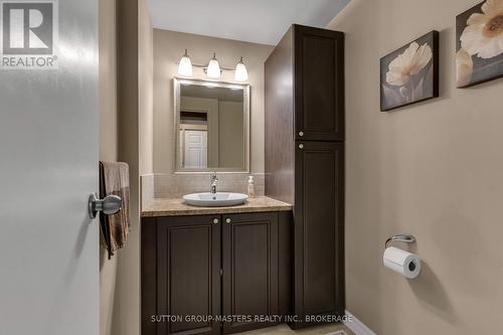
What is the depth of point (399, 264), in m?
1.287
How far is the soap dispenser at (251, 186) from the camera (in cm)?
232.6
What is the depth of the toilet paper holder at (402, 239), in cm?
137.6
